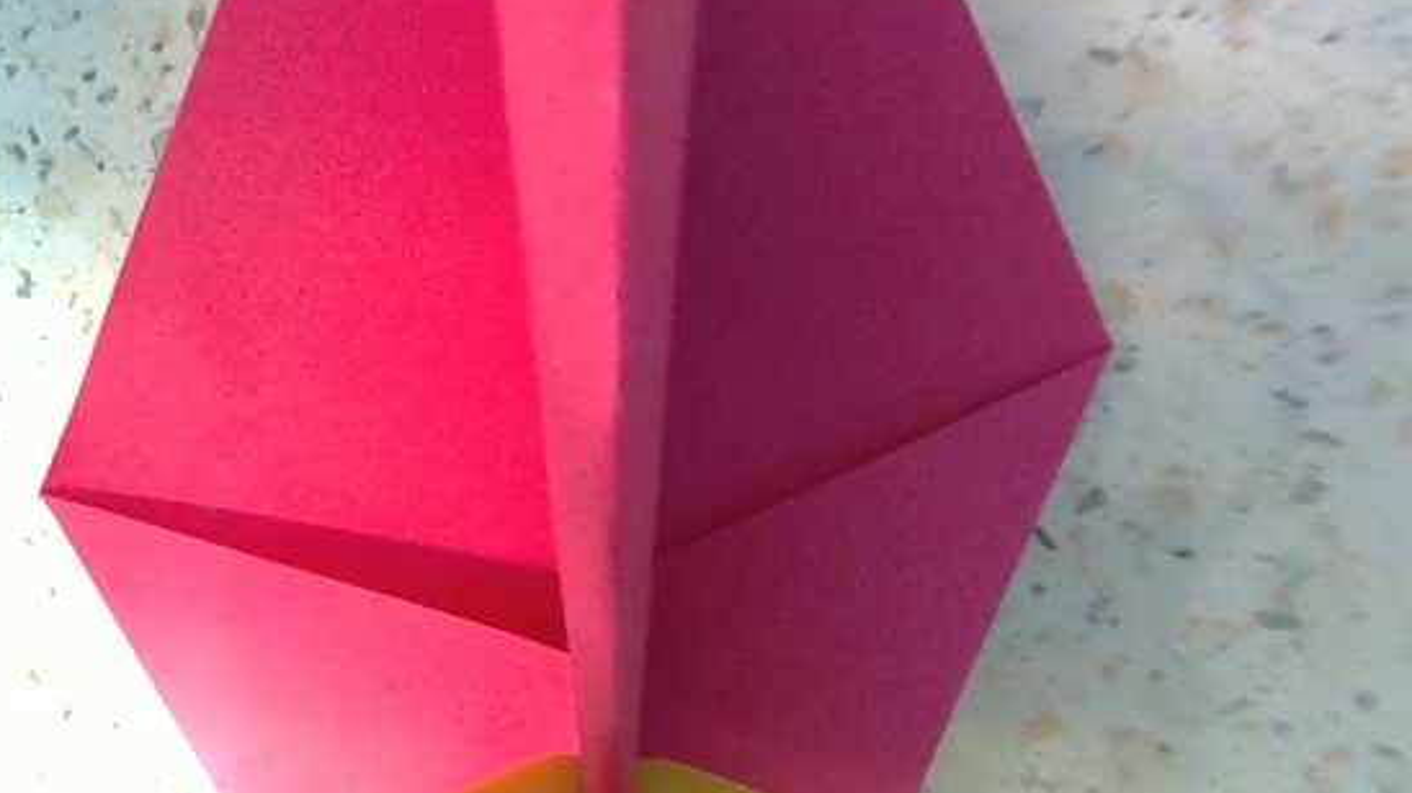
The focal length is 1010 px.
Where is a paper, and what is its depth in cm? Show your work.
Position in the image: (418, 402)
Opposite edges: (154, 183), (1039, 503)
Apparent size = √((1039 - 154)² + (503 - 183)²) = 941 px
Actual size ≈ 8.3 cm
Distance = focal length · actual size / apparent size = 1010 · 8.3 / 941 = 8.9 cm
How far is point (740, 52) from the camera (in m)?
0.082
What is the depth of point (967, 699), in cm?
9.7
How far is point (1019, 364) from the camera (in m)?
0.086
